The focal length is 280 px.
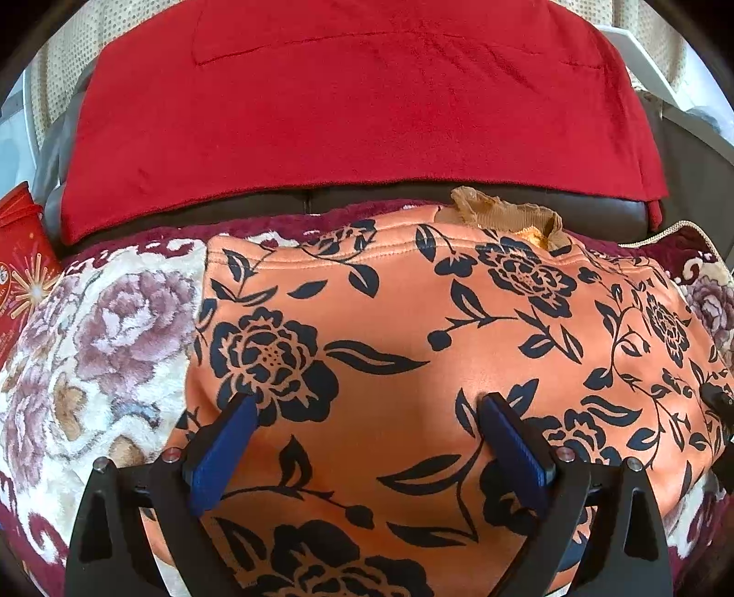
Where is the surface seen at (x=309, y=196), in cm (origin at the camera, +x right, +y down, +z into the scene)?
(-7.5, -13.4, 34.8)

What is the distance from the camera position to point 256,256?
0.175m

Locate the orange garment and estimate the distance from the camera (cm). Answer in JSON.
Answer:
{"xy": [413, 368], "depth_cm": 12.1}

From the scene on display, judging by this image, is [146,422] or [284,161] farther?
[284,161]

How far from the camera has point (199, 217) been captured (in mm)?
330

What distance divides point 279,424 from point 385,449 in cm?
4.6

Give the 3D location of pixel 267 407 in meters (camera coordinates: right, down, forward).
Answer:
(-0.044, 0.048, 0.112)

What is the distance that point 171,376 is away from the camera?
16.5 cm

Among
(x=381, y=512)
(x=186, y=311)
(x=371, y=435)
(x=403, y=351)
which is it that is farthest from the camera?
(x=186, y=311)

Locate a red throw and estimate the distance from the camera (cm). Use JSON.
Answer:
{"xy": [358, 106], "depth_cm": 30.7}

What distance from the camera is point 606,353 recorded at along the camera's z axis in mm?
124

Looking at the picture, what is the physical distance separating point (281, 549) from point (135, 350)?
19.6cm

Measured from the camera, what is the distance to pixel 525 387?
0.112 metres

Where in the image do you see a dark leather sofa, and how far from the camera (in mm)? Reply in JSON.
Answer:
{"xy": [343, 195], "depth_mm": 339}

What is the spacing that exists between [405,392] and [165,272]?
261mm

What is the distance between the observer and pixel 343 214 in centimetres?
31.5

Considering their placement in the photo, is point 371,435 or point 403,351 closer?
point 371,435

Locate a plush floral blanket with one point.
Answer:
(91, 345)

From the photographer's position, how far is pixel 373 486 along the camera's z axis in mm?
89

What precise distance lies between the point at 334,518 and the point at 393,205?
311mm

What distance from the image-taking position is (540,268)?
6.90 inches
